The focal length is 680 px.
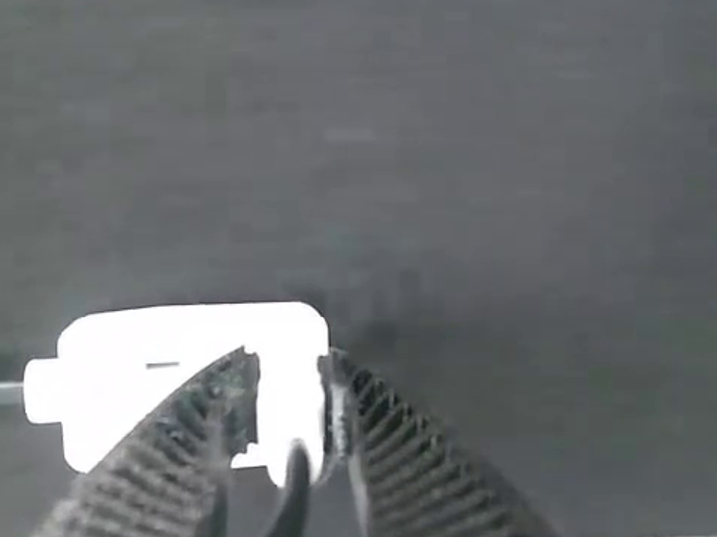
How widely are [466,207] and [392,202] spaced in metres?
0.017

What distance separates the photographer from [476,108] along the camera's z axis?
151 mm

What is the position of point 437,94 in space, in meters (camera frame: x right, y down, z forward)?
(0.017, -0.038, 0.149)

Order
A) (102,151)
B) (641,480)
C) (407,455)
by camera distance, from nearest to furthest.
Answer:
(407,455), (102,151), (641,480)

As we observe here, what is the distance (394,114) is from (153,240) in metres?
0.059

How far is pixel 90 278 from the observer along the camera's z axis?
0.147m

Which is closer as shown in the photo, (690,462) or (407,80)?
(407,80)

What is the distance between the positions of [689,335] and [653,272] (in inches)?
0.75

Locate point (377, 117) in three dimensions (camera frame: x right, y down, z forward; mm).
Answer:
(4, -33, 149)

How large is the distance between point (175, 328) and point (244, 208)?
30 millimetres

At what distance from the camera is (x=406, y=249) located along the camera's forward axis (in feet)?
0.508

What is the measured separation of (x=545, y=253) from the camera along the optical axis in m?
0.159

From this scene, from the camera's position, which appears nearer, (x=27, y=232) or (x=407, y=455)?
(x=407, y=455)

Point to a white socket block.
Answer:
[163, 367]

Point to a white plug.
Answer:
(291, 410)

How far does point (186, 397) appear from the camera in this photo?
0.112 m

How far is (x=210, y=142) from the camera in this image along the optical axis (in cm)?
14.5

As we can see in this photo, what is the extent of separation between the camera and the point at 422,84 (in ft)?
0.487

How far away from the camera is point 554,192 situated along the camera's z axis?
0.157 m
